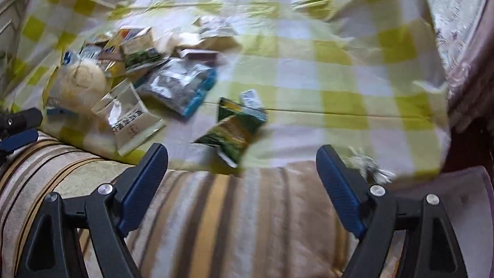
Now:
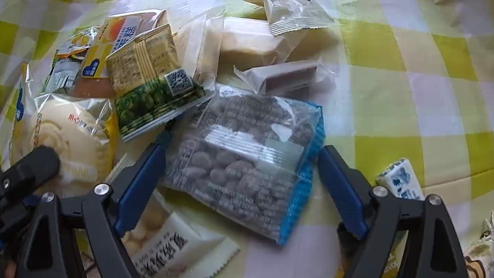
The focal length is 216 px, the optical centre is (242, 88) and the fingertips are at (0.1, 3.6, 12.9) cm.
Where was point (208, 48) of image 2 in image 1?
[169, 43]
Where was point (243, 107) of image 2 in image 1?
[179, 65]
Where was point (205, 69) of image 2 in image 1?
[166, 51]
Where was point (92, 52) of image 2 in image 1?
[110, 42]
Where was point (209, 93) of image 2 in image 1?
[165, 59]
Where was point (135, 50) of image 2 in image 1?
[135, 41]
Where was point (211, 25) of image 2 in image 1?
[172, 35]
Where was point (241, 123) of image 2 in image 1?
[177, 70]
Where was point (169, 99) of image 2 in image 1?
[148, 58]
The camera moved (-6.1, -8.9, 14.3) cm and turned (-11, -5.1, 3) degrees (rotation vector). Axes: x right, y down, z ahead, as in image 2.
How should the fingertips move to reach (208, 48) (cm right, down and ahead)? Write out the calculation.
In image 1: (169, 43)
Lens distortion: too large to triangulate
Estimated depth ≈ 14.1 cm
Right of the camera = (x − centre x) × depth / focal length = (208 − 242) × 14.1 / 216 = -2.2 cm
Down from the camera = (y − centre y) × depth / focal length = (48 − 88) × 14.1 / 216 = -2.6 cm
Offset = (right, down, depth) − fingertips = (-2.2, -2.6, 14.1) − (0.1, 3.6, 12.9) = (-2.3, -6.2, 1.2) cm
Would the fingertips close on that exact spot? no
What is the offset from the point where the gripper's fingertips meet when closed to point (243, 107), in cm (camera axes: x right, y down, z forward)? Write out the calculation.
In image 1: (179, 65)
Lens distortion: small
Without the rotation = (179, 65) rotated by (11, 5.1, -3) degrees = (195, 26)
Shift in y = 26 − 107 = -81 px
Pixels from centre = 26 − 88 = -62 px
Depth = (focal length × move down − pixels from centre × move ahead) / shift = (216 × (-8.9) − (-62) × 14.3) / (-81) = (-1922.4 − (-886.6)) / (-81) = -1035.8 / (-81) = 12.8 cm
Right of the camera = (x − centre x) × depth / focal length = (243 − 242) × 12.8 / 216 = 0.1 cm
Down from the camera = (y − centre y) × depth / focal length = (107 − 88) × 12.8 / 216 = 1.1 cm
Offset = (right, down, depth) − fingertips = (0.1, 1.1, 12.8) − (0.1, 3.6, 12.9) = (0.0, -2.5, -0.1) cm
Would the fingertips close on that exact spot? no
